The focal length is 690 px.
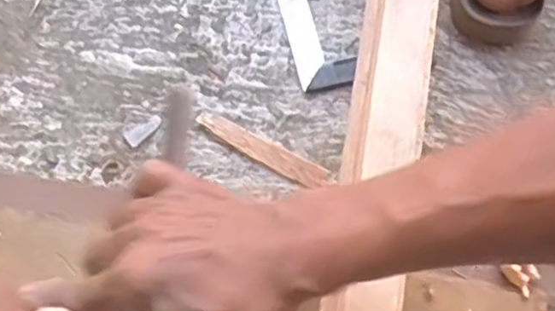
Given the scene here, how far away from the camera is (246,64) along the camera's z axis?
2.169 ft

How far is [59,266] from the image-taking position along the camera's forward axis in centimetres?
54.3

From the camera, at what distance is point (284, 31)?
2.212 ft

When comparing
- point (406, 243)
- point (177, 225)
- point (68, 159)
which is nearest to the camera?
point (406, 243)

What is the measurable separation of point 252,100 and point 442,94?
180 mm

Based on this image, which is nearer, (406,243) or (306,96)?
(406,243)

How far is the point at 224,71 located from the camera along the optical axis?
0.660m

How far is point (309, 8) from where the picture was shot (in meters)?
0.683

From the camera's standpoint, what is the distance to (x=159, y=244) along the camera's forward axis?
0.354 metres

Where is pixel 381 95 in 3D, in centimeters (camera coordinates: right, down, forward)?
(7.2, -4.2, 47.8)

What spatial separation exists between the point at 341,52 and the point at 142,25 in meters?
0.198

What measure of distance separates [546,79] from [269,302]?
44.0 cm

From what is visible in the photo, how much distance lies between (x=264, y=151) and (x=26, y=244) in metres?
0.219

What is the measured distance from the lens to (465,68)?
661 mm

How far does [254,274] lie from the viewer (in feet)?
1.101

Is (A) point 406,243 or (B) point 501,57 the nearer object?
(A) point 406,243

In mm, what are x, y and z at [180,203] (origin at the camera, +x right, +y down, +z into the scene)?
(-54, 27, 380)

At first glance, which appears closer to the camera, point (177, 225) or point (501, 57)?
point (177, 225)

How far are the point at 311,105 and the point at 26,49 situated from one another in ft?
0.935

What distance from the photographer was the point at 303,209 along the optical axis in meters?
0.345

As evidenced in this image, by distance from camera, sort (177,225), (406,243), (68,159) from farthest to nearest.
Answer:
(68,159), (177,225), (406,243)

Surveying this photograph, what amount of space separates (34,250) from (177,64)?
0.222 meters

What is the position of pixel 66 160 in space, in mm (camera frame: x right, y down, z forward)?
(-195, 5, 631)
